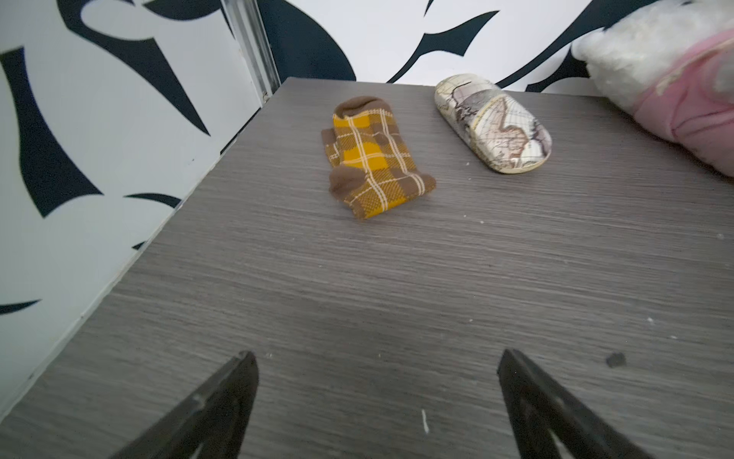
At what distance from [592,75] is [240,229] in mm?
427

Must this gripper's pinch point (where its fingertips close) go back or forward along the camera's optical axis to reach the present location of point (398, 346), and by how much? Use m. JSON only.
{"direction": "forward", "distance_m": 0.068}

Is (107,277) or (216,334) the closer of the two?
(216,334)

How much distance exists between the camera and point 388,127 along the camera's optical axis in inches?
11.41

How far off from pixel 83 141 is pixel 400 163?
299 mm

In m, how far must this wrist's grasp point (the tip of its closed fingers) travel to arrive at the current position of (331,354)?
0.078

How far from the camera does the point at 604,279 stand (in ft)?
0.614

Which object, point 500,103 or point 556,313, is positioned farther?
point 500,103

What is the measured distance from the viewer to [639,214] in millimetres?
222

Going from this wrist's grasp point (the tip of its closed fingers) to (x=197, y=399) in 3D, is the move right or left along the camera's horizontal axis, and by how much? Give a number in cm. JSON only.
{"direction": "left", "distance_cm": 4.8}

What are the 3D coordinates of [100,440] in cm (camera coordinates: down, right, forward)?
(11.3, -15.0, 14.1)

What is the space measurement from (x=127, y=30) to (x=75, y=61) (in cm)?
5.9

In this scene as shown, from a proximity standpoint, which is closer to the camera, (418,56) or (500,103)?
(500,103)

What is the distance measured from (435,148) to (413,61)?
0.175 m

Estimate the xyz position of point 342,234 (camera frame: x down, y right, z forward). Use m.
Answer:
(0.011, -0.026, 0.219)

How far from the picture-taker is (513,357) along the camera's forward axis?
0.279 ft

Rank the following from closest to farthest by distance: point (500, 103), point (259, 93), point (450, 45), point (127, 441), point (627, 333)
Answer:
point (127, 441), point (627, 333), point (500, 103), point (450, 45), point (259, 93)

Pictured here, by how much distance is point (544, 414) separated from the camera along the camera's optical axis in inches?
2.64

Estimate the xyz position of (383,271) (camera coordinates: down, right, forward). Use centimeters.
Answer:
(3.6, 0.7, 19.6)

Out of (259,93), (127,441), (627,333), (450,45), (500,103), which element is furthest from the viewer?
(259,93)

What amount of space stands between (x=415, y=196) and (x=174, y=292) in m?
0.203

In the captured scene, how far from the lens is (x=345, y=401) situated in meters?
0.147

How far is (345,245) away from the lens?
0.211 m

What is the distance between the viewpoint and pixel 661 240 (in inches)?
8.10

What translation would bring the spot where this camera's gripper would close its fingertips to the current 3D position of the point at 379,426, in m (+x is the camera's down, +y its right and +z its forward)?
(0.055, 0.003, 0.045)

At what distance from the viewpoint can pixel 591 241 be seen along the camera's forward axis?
206 mm

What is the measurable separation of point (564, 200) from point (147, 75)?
0.448 m
